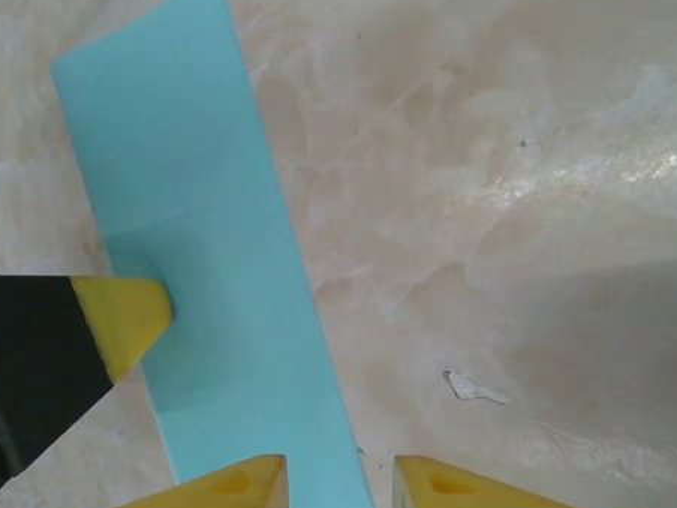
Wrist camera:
(1) In this picture, how far from the camera is the spot at 439,240? In cm, please.
Solution: 13.8 cm.
(2) The spot at 243,246 or the spot at 514,75: which one is farther away from the camera?
Solution: The spot at 243,246.
(3) Tell me the distance between the camera and the spot at 468,101. In cm, please.
Solution: 12.5 cm.
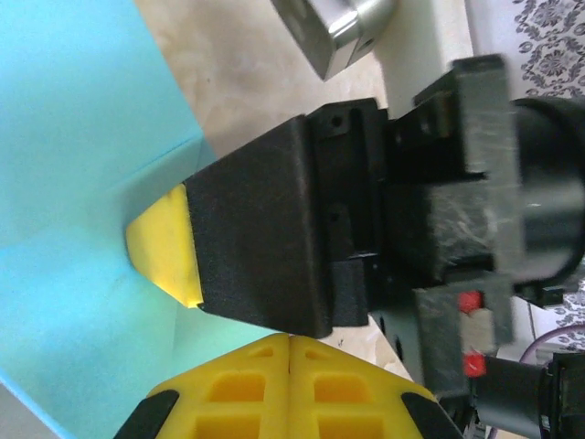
(4) In this picture, how far from the camera is the spot at 26,108? In cm, please.
Solution: 10.2 cm.
(5) The spot at 483,225 or the spot at 576,276: which one is farther away from the camera?
Solution: The spot at 576,276.
(6) Tell me the distance between the camera and the spot at 484,329. In cm, please.
Solution: 7.4 cm.
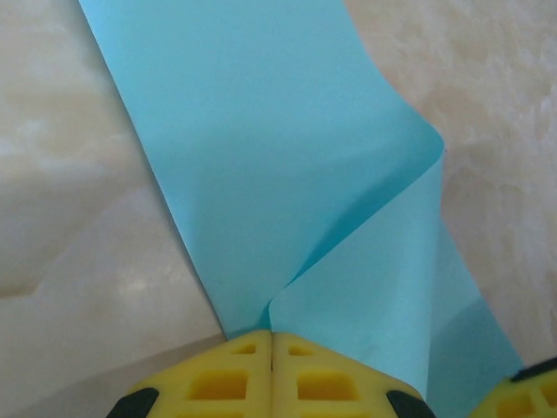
(7) In this picture, how far from the camera is the spot at 506,67? In cm, please.
Solution: 20.5 cm.
(8) The spot at 61,30 or the spot at 500,329: which one is farther away from the camera?
Solution: The spot at 500,329.
(9) Tell me the distance between the camera and the spot at 52,39. In cm, please.
Solution: 8.5 cm.
